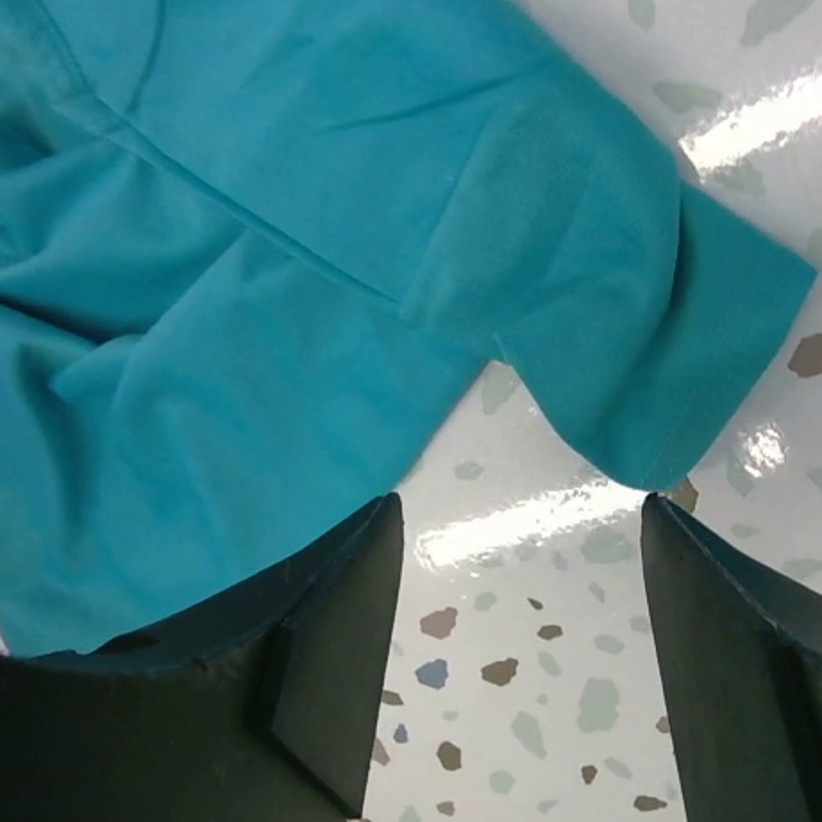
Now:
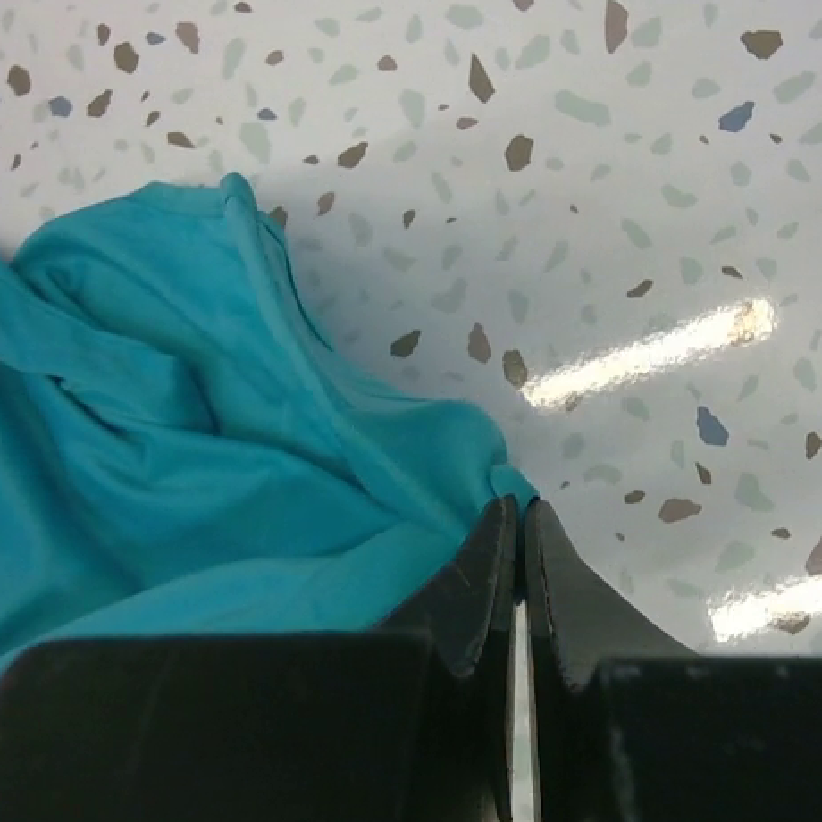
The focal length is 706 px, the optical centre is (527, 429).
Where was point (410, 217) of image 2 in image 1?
out of view
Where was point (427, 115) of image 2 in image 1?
out of view
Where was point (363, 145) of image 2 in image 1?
out of view
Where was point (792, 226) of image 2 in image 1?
out of view
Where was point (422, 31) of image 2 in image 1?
out of view
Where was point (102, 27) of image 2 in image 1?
out of view
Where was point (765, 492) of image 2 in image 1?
out of view
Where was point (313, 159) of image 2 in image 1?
out of view
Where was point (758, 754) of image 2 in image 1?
on the gripper
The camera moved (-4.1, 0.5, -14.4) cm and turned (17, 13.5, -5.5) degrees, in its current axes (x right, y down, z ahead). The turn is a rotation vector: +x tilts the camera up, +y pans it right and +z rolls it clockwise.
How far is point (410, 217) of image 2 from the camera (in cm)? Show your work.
Same point in image 1: out of view, so can't triangulate
Depth by eye ≈ 37.3 cm
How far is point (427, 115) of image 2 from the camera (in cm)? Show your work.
Same point in image 1: out of view, so can't triangulate
Depth by eye ≈ 37.2 cm
